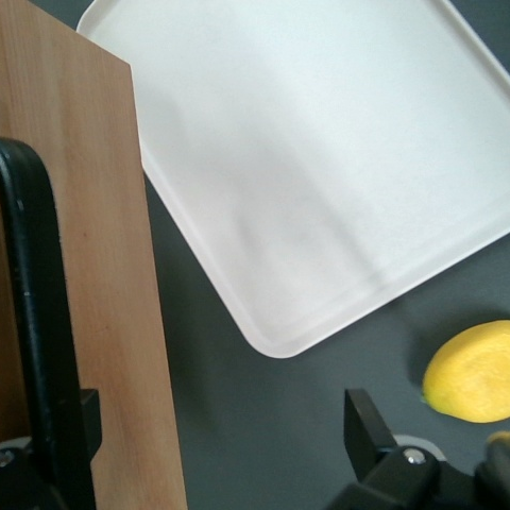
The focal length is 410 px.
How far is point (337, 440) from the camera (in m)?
0.347
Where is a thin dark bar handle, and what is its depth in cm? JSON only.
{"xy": [17, 167], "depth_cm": 10.5}
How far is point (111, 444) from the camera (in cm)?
16.9
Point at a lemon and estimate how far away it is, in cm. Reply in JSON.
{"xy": [493, 369], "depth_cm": 26.6}
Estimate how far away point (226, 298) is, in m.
0.365
